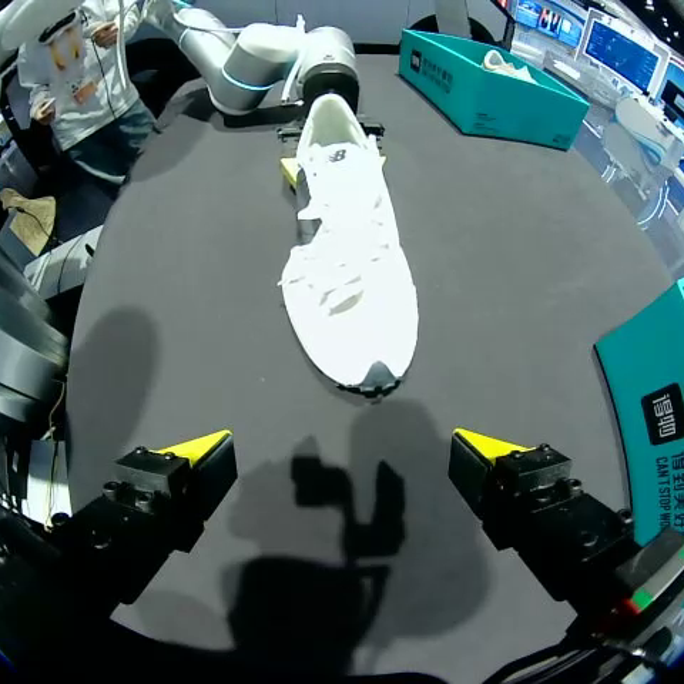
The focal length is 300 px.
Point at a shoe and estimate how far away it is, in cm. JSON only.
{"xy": [346, 285], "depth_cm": 21.3}
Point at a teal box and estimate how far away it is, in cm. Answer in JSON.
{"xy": [496, 106], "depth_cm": 36.7}
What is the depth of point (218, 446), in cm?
9.2
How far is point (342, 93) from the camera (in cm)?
28.1
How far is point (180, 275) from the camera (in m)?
0.300
